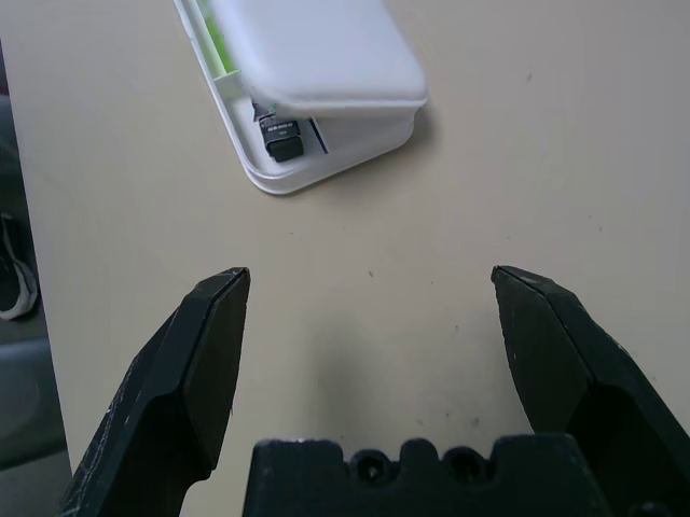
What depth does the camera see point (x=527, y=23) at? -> ~22.0 cm
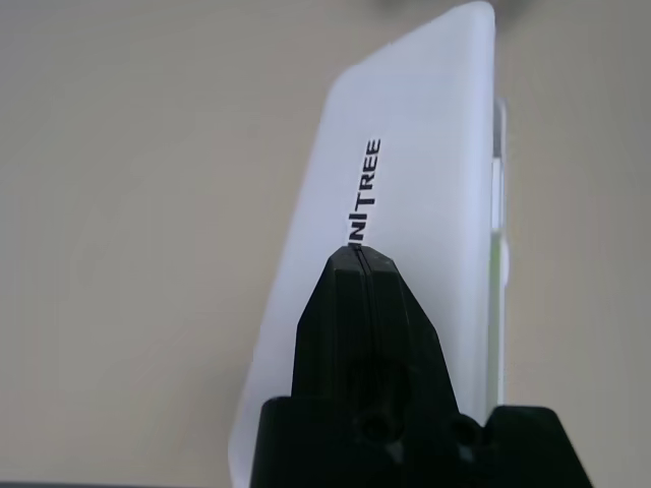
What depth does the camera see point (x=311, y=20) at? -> ~27.5 cm
